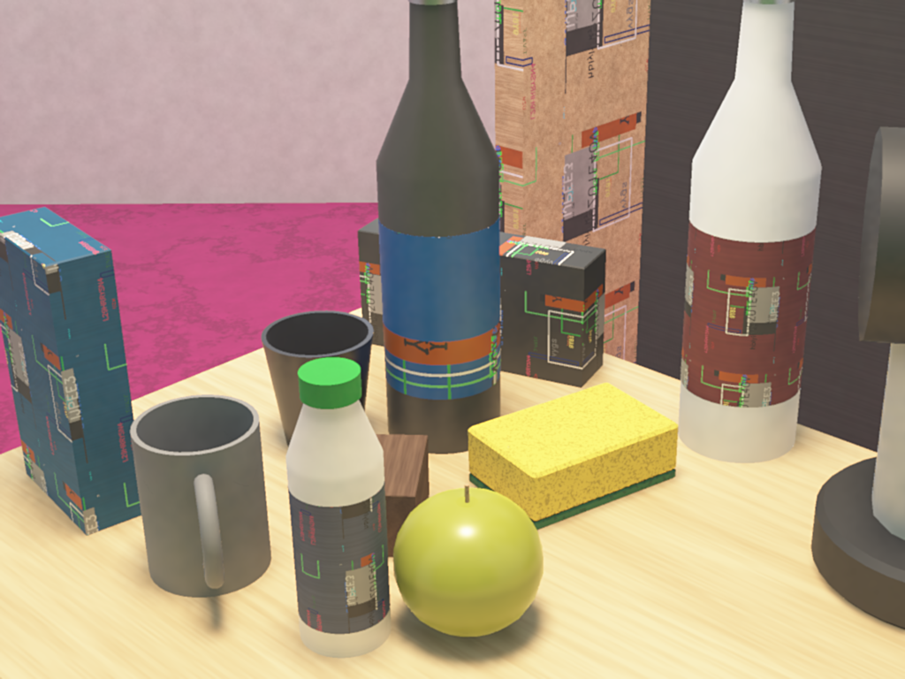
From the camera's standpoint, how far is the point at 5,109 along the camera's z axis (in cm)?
412.5

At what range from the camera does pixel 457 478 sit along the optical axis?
868 mm

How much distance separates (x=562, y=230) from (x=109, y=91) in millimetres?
1892

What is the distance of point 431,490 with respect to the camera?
0.856 metres

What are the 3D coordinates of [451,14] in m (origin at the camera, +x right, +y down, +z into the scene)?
(-0.001, -0.189, 0.804)

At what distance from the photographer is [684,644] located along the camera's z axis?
0.712m

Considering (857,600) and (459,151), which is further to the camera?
(459,151)

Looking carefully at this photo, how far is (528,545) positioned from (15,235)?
1.120 ft

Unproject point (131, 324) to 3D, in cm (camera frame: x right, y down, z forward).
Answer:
(-79.4, -3.8, 341.7)

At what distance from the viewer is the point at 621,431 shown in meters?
0.839

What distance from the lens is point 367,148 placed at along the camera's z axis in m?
4.131

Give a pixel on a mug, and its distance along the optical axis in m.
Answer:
[202, 494], 0.708 m

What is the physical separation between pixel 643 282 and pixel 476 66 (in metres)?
2.709

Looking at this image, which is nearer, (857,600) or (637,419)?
(857,600)

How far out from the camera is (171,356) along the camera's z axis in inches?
127.66

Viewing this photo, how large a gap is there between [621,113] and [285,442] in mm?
1992

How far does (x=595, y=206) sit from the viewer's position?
2.808 m

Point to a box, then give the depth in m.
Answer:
(68, 368), 0.772 m

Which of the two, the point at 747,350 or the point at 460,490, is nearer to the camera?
the point at 460,490
